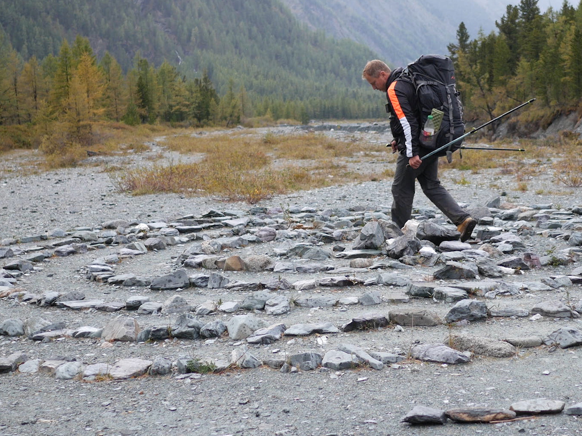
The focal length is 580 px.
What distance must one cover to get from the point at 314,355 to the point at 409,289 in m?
2.43

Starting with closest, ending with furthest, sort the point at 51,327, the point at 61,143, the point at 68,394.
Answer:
the point at 68,394 → the point at 51,327 → the point at 61,143

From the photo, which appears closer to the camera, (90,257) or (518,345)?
(518,345)

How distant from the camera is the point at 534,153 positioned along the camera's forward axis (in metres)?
34.3

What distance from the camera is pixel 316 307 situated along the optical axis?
289 inches

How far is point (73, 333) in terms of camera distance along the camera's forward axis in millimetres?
6929

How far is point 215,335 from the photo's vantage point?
255 inches

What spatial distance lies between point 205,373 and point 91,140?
48365mm

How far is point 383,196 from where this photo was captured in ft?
61.0

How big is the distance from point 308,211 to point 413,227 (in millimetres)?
4816

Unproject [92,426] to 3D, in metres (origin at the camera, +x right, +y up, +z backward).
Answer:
(-1.44, -1.53, -4.56)

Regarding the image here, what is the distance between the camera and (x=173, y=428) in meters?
4.40

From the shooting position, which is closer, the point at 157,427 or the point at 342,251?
the point at 157,427

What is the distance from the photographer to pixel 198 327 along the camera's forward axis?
6569mm

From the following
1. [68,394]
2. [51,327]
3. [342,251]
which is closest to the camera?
[68,394]

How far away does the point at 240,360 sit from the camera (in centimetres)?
557

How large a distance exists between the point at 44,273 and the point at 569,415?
8882 mm

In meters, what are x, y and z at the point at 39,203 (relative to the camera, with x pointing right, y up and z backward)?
(-8.17, 0.52, -20.23)

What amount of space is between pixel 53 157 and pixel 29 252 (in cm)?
2824

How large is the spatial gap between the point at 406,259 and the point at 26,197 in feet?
56.0

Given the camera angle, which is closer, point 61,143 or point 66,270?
point 66,270

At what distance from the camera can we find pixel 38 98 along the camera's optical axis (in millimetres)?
82842

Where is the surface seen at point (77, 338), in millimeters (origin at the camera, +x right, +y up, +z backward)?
(-2342, -1338, -6871)
